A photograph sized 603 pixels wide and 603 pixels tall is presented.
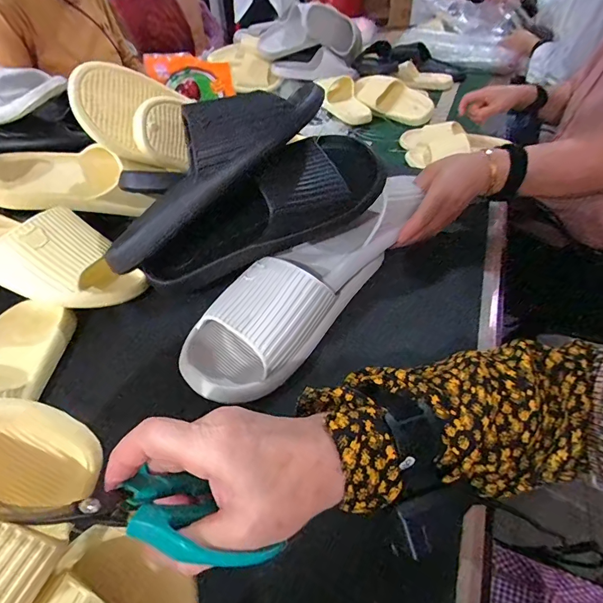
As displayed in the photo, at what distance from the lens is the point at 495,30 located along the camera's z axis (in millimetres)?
1583

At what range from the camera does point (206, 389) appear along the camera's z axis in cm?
33.7

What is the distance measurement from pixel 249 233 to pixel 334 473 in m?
0.266

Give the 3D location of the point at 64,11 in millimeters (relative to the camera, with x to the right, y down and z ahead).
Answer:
(-671, -821, 1102)

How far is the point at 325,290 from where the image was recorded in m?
0.376

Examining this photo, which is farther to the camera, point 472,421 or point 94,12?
point 94,12

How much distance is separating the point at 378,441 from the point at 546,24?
173.7 cm

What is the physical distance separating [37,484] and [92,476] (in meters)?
0.025

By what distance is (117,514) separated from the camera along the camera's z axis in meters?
0.202

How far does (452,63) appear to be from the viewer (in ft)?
4.394

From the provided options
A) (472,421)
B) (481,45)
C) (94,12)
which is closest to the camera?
(472,421)

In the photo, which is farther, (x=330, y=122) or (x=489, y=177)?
(x=330, y=122)

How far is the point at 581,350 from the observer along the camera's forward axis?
0.981 ft

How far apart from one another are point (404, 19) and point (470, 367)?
104.66 inches

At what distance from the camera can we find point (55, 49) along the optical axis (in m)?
1.129

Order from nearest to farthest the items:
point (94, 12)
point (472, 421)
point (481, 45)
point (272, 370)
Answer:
point (472, 421)
point (272, 370)
point (94, 12)
point (481, 45)

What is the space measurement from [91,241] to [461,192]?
43.5 centimetres

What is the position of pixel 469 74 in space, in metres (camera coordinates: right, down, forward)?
(0.565, -0.764, 1.305)

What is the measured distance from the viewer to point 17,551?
6.96 inches

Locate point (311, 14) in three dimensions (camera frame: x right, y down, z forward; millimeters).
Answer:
(32, -891, 1200)

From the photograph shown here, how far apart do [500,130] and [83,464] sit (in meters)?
1.186

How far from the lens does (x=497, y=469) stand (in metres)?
0.276

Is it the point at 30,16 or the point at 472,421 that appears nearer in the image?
the point at 472,421
